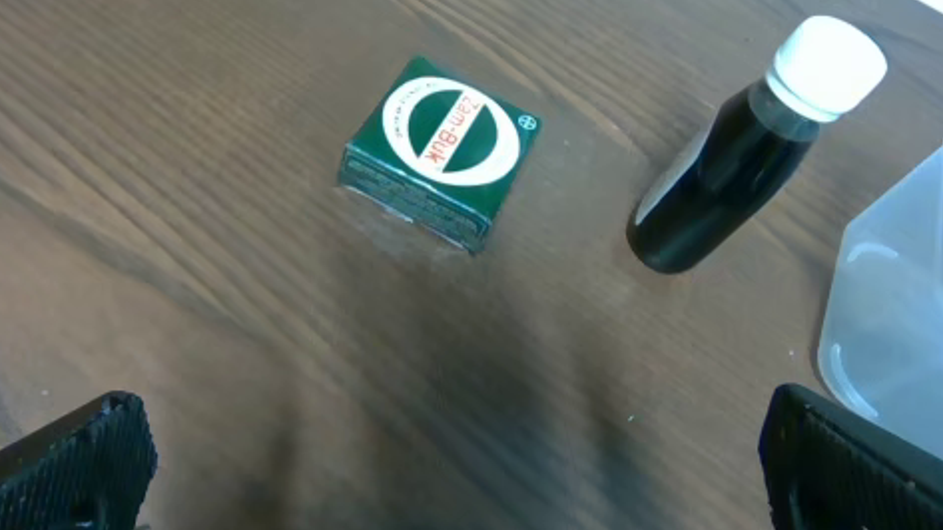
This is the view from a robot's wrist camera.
> Were the photo printed and hung upside down on a wall, which of the white cap @ column 828, row 68 or the dark bottle @ column 736, row 164 would be seen nearer the floor?
the white cap
> Suppose a hand presses on the camera-view right side of the dark bottle @ column 736, row 164 and shoves it sideways; will the dark bottle @ column 736, row 164 go toward the gripper or away from the gripper?
toward the gripper
